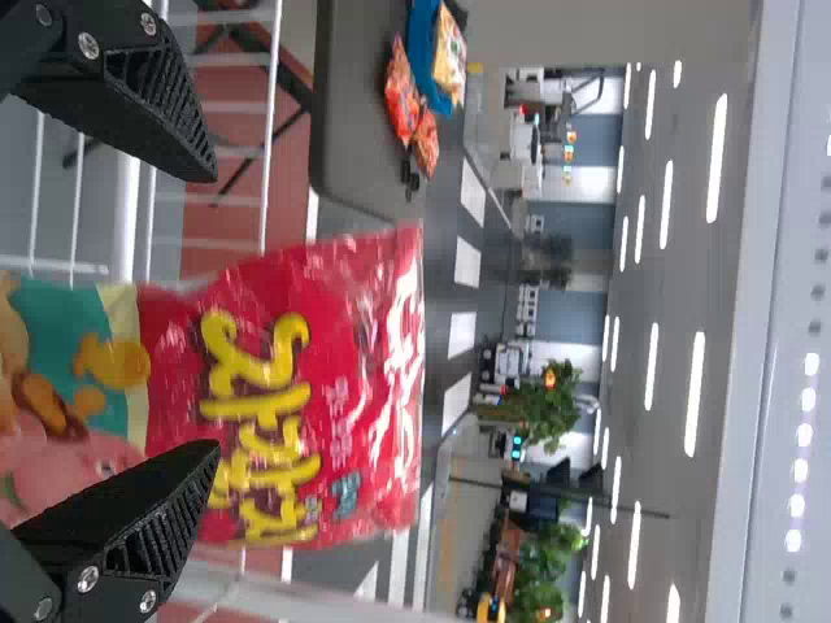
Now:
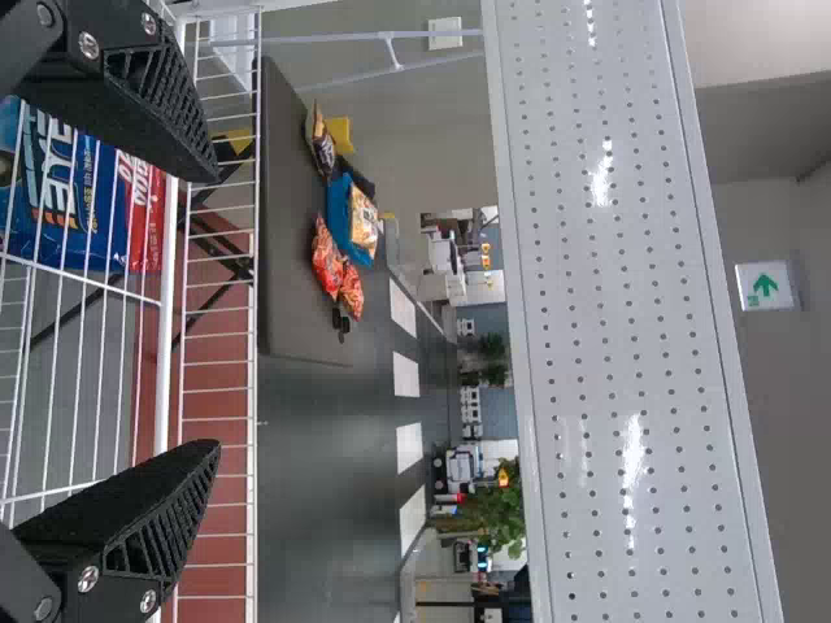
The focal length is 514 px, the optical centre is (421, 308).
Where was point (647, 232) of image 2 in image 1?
out of view
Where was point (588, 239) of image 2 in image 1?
out of view
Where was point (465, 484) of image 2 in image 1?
[511, 379]
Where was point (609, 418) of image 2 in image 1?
out of view
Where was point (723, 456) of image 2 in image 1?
out of view
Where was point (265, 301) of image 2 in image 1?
[323, 126]
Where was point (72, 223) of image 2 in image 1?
out of view
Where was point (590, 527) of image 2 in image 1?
out of view
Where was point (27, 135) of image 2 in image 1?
out of view
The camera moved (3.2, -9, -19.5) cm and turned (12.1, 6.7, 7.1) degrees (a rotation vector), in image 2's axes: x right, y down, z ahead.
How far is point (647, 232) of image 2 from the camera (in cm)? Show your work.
Match in image 1: out of view, so can't triangulate
Depth by eye ≈ 45.8 cm
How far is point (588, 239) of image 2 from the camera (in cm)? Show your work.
Match in image 1: out of view, so can't triangulate
Depth by eye ≈ 46.3 cm
